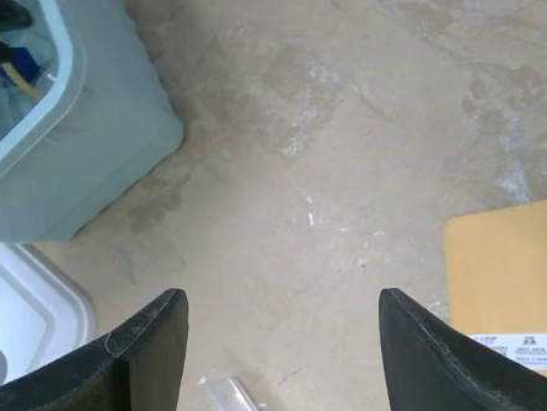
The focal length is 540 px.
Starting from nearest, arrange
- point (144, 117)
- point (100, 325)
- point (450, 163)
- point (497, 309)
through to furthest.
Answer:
point (497, 309)
point (450, 163)
point (144, 117)
point (100, 325)

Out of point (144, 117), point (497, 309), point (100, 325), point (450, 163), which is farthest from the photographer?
point (100, 325)

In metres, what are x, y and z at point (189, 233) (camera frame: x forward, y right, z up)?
(0.438, -0.068, -0.023)

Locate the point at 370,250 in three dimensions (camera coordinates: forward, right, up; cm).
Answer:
(36.3, 6.6, -3.1)

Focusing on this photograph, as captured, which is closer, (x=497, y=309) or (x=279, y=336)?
(x=497, y=309)

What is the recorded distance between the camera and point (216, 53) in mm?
460

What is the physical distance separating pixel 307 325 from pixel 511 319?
13.7 cm

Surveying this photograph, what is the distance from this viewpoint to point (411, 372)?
0.349 feet

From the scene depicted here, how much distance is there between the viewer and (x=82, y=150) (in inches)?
15.03

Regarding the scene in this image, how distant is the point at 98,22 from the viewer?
0.410 metres

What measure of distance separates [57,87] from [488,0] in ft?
0.917

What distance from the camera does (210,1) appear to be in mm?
473

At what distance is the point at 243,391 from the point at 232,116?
8.51 inches

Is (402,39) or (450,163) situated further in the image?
(402,39)

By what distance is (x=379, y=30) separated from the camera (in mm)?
392

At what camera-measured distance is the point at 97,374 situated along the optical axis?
0.277 ft

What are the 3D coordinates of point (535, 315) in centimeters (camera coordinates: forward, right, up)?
(28.9, 14.6, -6.1)

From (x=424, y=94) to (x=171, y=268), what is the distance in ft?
0.783

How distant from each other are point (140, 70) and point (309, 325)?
24.3cm

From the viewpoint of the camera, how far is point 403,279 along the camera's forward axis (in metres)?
0.348

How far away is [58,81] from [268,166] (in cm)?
16.0

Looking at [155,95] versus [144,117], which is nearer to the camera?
[144,117]

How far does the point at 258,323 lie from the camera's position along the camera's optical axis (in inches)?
15.50
